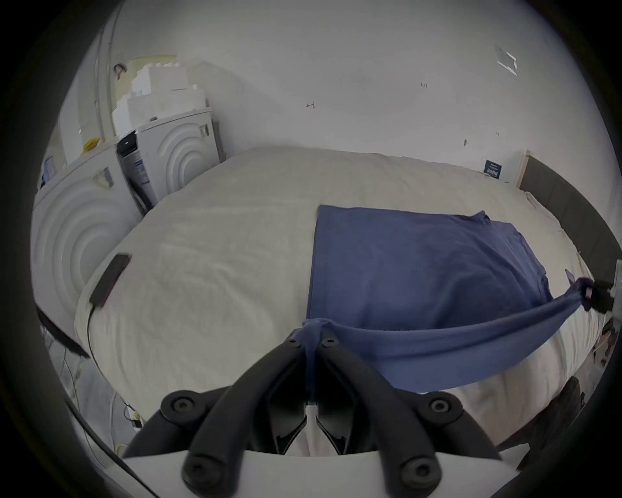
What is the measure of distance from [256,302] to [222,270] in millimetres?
93

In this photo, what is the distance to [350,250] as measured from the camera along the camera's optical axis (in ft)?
1.04

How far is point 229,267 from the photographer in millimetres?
295

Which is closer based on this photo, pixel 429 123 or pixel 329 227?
pixel 329 227

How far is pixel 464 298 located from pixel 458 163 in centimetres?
114.1

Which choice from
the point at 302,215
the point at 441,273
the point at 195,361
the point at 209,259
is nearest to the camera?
the point at 195,361

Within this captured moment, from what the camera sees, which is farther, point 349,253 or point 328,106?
point 328,106

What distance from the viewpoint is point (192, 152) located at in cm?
74.6

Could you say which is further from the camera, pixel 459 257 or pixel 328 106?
pixel 328 106

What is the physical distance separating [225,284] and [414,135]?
1.18m

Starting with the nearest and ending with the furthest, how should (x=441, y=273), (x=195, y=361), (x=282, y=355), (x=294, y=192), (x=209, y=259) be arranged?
(x=282, y=355)
(x=195, y=361)
(x=441, y=273)
(x=209, y=259)
(x=294, y=192)

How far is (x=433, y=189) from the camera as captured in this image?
522 millimetres

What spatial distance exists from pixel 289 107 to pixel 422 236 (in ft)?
3.32

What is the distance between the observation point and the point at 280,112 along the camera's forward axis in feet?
2.88

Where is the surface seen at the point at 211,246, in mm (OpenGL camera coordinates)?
(-201, 7, -335)

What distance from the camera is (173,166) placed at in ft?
2.11

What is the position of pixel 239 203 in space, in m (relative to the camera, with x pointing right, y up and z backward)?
(-0.188, 0.122, -0.452)

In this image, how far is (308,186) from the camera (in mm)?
514

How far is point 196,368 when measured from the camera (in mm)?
174

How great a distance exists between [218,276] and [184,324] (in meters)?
0.10

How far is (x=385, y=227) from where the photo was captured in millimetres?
361

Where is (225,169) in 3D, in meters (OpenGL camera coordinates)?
(-0.375, 0.354, -0.701)

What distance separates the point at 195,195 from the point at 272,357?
0.62 metres
